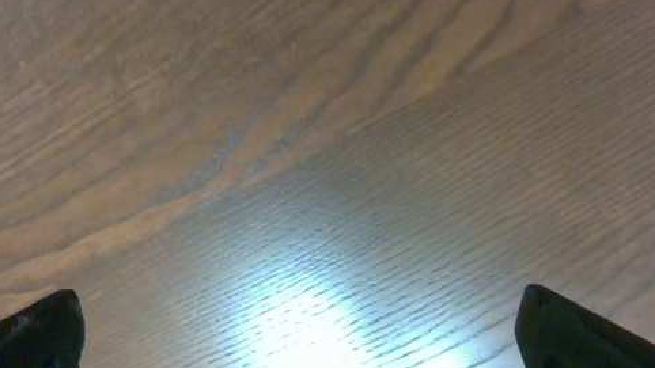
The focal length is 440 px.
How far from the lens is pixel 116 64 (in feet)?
0.84

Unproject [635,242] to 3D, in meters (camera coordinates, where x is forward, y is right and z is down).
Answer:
(0.268, 0.178, 0.033)

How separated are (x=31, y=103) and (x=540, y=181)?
311mm

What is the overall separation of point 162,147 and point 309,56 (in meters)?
0.10

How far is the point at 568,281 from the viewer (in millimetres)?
274

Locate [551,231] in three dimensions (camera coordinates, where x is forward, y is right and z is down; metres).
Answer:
(0.269, 0.130, 0.027)

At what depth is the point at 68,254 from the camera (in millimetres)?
279

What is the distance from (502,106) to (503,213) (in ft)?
0.21

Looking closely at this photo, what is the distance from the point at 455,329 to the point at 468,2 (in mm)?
194

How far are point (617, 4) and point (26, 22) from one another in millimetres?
341

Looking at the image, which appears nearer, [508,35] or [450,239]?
[508,35]

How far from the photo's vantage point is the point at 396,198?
267 millimetres

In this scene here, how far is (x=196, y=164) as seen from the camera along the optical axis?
0.872 ft

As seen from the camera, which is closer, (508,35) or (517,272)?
(508,35)

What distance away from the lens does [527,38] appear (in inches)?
9.76

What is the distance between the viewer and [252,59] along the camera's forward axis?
0.25 metres

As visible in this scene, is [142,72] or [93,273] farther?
[93,273]

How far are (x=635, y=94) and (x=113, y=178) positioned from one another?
309 millimetres

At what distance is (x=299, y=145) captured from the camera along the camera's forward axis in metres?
0.26

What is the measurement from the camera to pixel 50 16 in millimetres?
250

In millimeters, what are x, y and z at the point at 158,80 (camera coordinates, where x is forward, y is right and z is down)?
(256, -102, -62)
